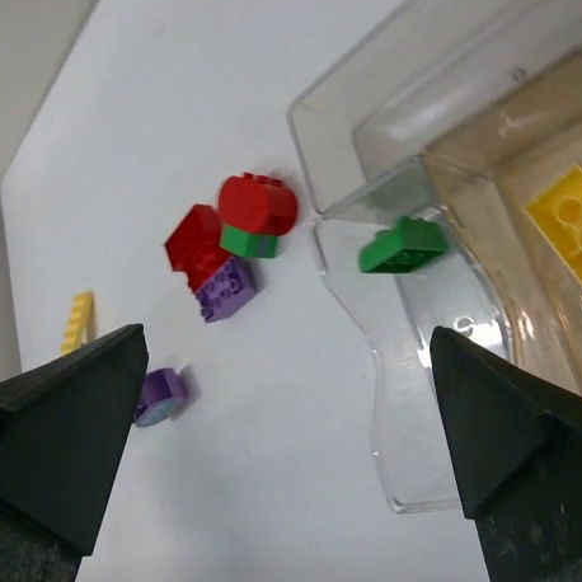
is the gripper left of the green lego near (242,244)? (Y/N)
N.
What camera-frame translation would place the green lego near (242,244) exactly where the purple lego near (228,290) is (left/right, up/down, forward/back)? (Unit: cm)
Left 1.5 cm; down 3.6 cm; forward 3.0 cm.
